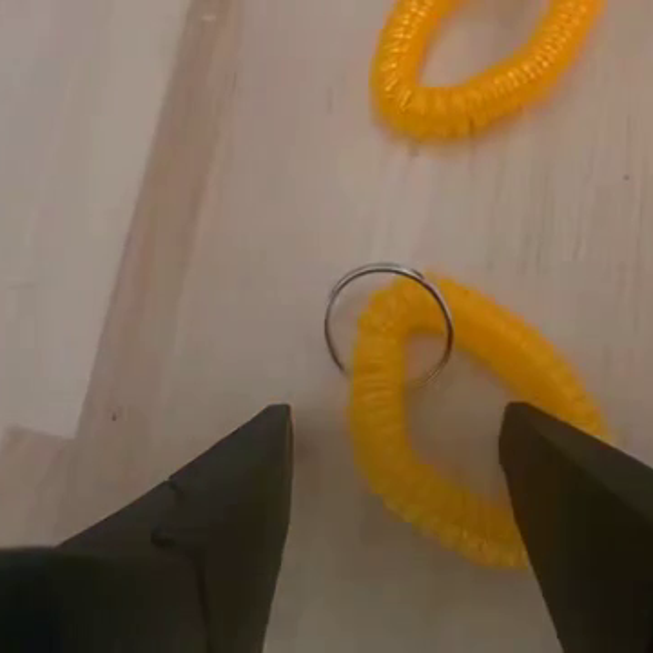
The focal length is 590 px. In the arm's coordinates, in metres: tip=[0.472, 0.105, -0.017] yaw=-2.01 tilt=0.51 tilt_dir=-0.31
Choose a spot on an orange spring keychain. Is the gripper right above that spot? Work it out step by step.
Orange spring keychain: at (454, 418)
Where the gripper would land: (404, 430)
Error right in the image ≈ 0.008 m
Error up in the image ≈ 0.002 m
Image right, in the arm's axes = (cos(yaw), sin(yaw)) = (cos(-2.01), sin(-2.01)) = (-0.425, -0.905)
Image up, in the arm's axes = (-sin(yaw), cos(yaw)) = (0.905, -0.425)
Move = error right · image right + error up · image up = 0.008 · (-0.425, -0.905) + 0.002 · (0.905, -0.425) = (-0.002, -0.008) m
New position = tip + move = (0.472, 0.105) + (-0.002, -0.008) = (0.470, 0.097) m
Distance to move = √((-0.002)² + (-0.008)²) = 0.008 m
Lined up (within 0.02 m)? 0.008 < 0.02, so yes
